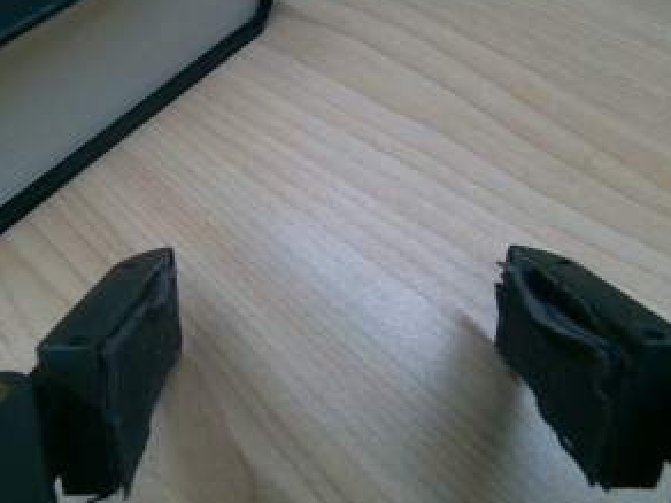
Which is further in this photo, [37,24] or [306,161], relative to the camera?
[306,161]

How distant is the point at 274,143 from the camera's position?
13.3cm

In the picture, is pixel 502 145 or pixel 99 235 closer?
pixel 99 235

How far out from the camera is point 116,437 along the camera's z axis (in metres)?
0.060

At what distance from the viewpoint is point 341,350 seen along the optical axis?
10.6 centimetres

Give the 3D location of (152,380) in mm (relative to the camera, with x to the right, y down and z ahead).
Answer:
(-28, 20, 74)

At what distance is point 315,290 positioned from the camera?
0.370ft

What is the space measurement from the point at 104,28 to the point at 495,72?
11.0 cm

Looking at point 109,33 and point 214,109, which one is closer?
point 109,33

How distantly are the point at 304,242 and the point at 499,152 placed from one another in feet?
0.197

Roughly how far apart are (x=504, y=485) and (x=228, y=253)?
74 mm

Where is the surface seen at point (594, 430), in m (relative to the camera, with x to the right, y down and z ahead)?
(0.034, 0.024, 0.069)

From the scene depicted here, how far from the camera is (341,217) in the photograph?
0.123 metres

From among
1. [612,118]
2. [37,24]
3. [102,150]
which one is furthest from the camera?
[612,118]

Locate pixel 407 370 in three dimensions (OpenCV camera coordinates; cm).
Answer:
(1.5, 2.5, 10.6)

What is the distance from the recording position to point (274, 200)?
124mm

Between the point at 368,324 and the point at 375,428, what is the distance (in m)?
0.022

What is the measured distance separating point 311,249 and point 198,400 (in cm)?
4.2

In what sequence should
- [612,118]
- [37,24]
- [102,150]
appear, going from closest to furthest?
[37,24] < [102,150] < [612,118]

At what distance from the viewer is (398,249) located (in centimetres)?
12.0

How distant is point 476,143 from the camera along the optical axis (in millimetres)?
139

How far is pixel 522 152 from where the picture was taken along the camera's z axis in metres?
0.138

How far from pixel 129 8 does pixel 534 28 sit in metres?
0.125
